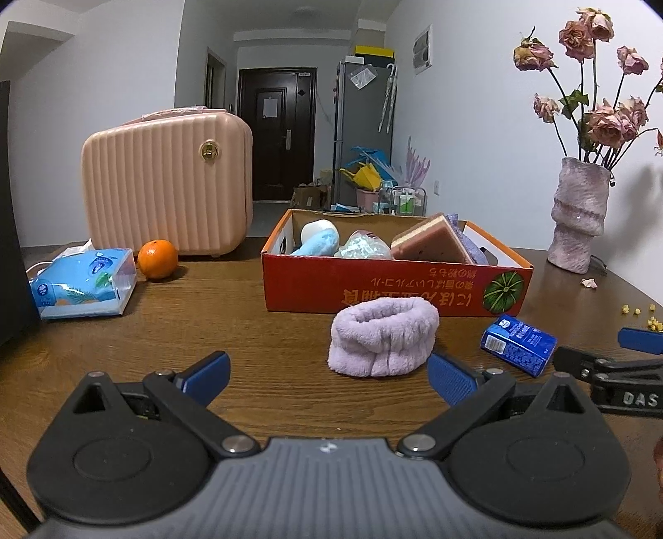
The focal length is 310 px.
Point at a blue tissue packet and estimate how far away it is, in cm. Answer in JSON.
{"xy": [83, 284], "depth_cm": 28.1}
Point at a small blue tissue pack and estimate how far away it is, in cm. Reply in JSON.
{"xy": [518, 344], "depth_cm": 25.4}
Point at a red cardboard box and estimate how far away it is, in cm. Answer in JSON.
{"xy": [394, 286], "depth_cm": 33.0}
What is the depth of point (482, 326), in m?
0.332
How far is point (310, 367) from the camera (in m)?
0.266
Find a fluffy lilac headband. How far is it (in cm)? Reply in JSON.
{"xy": [383, 338], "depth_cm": 23.9}
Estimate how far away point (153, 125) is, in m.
0.374
